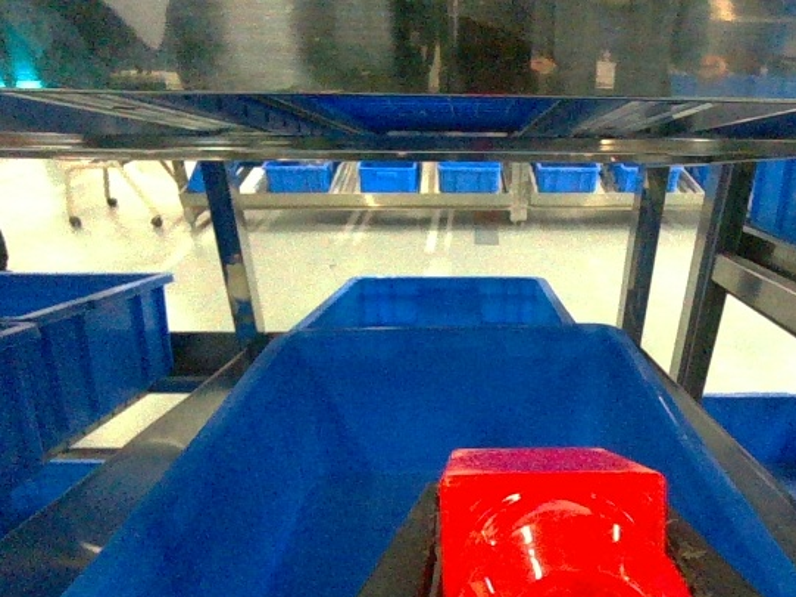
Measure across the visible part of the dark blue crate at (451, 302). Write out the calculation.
Actual size ~ 33.8 cm
Edge pixels: (324, 302), (559, 302)
Size in pixels = 559 - 324 = 235 px
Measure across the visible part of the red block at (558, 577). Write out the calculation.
Actual size ~ 2.9 cm
Edge pixels: (443, 577), (680, 577)
Size in pixels = 680 - 443 = 237 px
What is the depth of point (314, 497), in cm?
58.1
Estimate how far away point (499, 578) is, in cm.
6.7
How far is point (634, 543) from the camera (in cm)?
7.0
